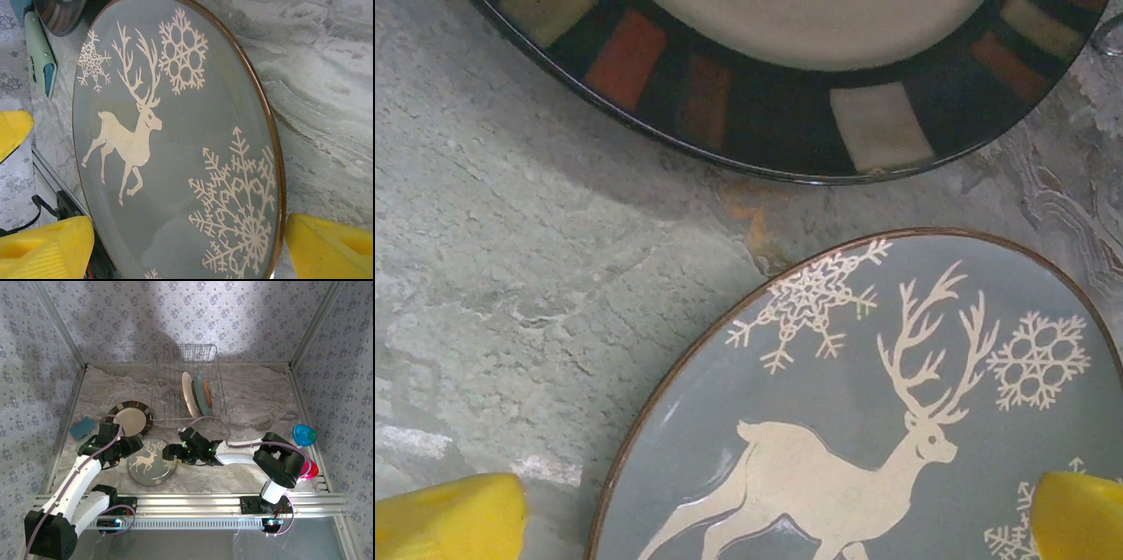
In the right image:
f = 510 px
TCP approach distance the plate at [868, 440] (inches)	2.7
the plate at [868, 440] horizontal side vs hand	right
